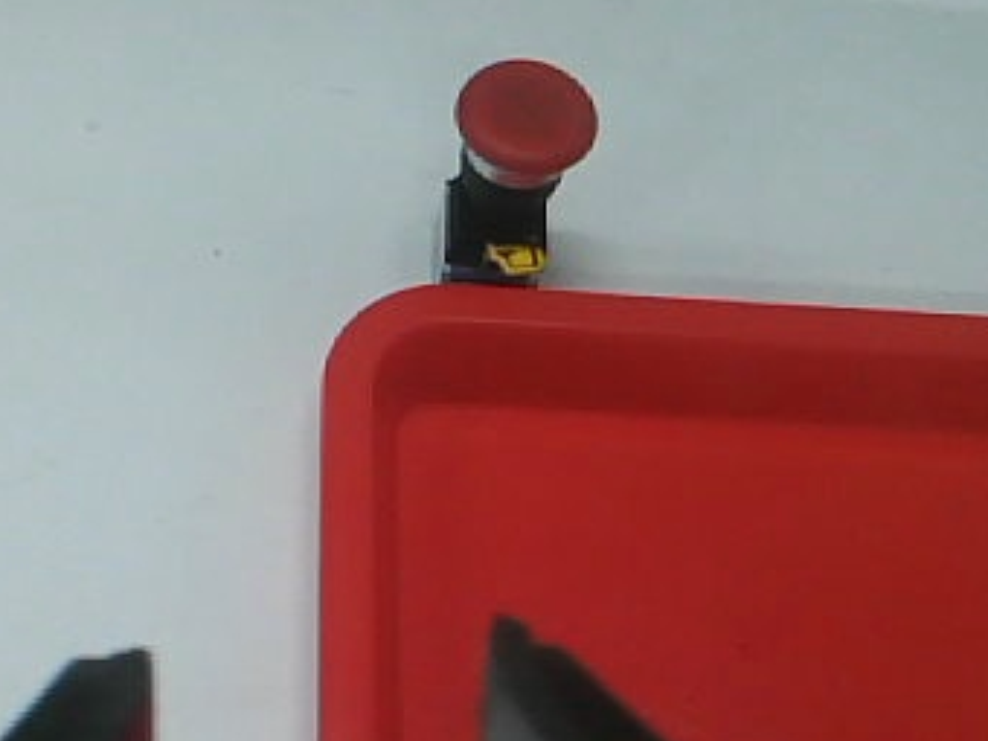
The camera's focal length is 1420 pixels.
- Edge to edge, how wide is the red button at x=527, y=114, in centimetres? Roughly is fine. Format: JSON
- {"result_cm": 4}
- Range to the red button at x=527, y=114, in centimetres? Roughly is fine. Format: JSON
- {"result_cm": 38}
